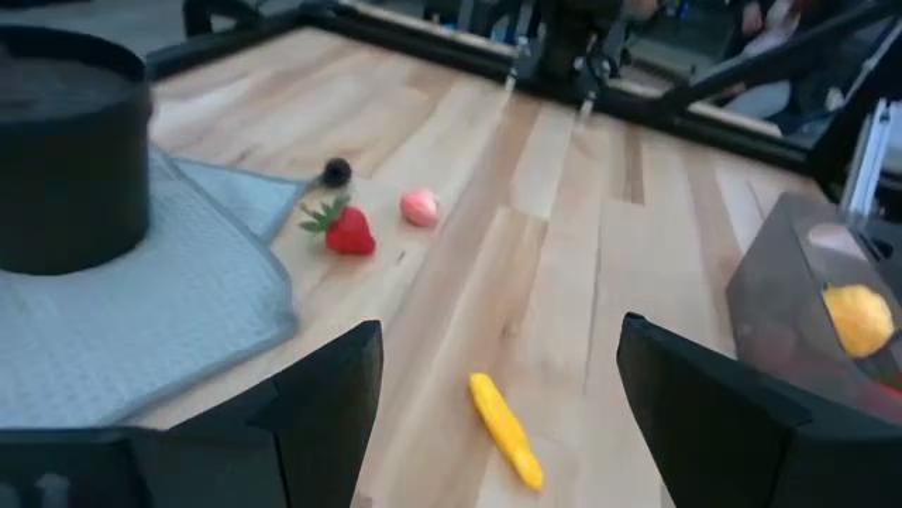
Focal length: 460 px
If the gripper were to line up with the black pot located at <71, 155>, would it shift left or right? Left.
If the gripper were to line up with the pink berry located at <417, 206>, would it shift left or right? Left.
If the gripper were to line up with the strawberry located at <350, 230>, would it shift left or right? Left.
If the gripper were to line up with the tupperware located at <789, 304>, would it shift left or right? Right.
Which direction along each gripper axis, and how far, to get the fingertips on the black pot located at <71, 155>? 7.6 inches left, 1.1 inches up, 4.8 inches forward.
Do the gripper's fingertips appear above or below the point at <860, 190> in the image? Below.
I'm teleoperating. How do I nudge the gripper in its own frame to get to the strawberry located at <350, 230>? 3.2 inches left, 1.3 inches down, 7.8 inches forward.
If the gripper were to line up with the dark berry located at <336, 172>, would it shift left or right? Left.
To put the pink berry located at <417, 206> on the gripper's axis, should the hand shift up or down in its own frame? Down.
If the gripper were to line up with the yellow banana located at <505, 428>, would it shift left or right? Right.
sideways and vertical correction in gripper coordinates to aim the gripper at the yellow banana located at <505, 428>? 0.6 inches right, 4.2 inches down.
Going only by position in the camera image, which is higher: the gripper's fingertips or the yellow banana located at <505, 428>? The gripper's fingertips.
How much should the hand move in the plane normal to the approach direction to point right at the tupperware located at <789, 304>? 7.7 inches right, 2.6 inches down.
